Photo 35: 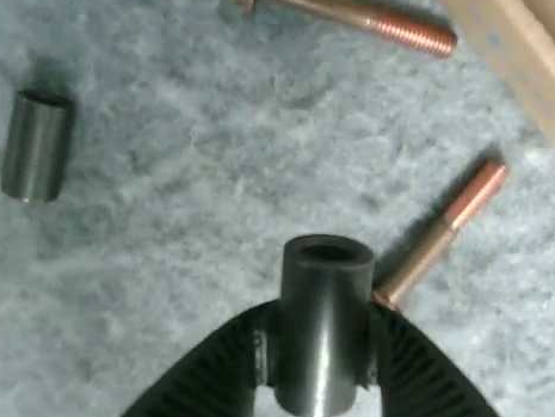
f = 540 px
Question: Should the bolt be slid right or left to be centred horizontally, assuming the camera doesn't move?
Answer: Left

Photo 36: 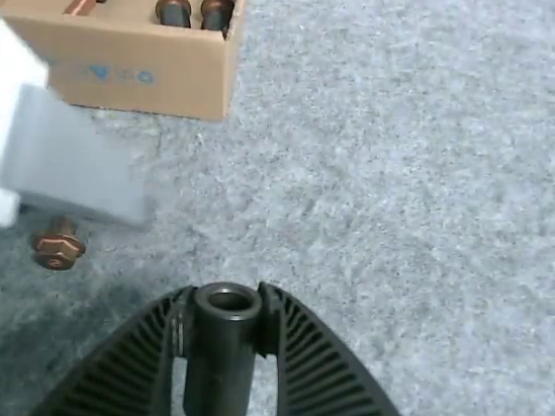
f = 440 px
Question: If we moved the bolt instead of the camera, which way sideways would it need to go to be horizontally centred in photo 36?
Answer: Right

